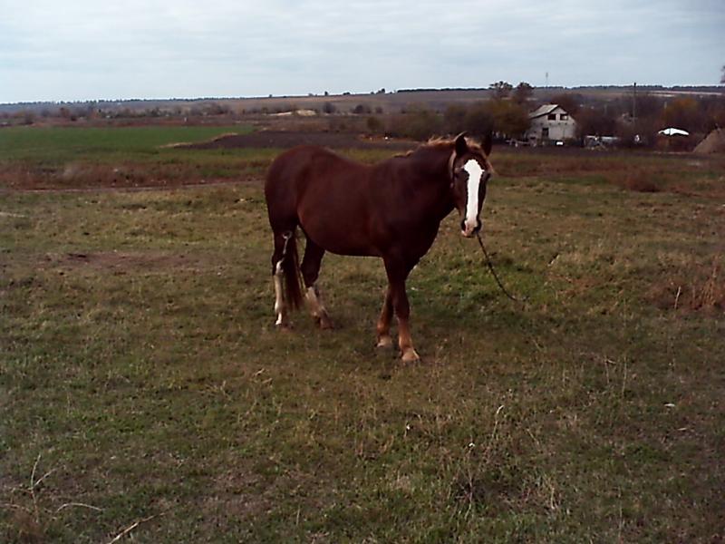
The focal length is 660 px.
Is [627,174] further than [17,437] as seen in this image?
Yes

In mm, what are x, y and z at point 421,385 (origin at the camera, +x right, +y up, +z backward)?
(479, -917, -5301)

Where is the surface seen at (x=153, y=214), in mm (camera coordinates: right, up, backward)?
(-4696, 1294, -14773)

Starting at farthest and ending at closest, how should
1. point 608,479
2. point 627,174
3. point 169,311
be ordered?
point 627,174 > point 169,311 > point 608,479

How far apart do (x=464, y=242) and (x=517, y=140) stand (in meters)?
33.3

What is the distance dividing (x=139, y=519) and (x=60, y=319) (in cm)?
402

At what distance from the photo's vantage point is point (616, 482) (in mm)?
3807

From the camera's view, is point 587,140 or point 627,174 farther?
point 587,140

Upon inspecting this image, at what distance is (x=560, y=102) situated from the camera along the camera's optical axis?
49156 mm

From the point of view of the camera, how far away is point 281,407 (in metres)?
4.81

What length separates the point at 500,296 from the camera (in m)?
7.79

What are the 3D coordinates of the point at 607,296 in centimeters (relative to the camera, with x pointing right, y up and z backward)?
(288, -28, -772)

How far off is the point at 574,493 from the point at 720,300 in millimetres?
4629

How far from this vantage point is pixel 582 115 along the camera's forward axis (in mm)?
47875

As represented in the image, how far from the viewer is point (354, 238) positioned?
6.38m

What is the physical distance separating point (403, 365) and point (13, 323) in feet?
13.2

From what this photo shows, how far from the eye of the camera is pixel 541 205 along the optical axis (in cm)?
1719

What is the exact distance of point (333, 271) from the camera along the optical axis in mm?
9148

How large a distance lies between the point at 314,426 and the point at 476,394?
4.42 feet

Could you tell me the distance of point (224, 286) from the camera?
8352 mm

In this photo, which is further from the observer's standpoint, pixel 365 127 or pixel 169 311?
pixel 365 127

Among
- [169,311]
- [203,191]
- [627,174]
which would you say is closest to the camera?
[169,311]

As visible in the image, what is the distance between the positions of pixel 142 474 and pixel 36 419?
1.21 metres
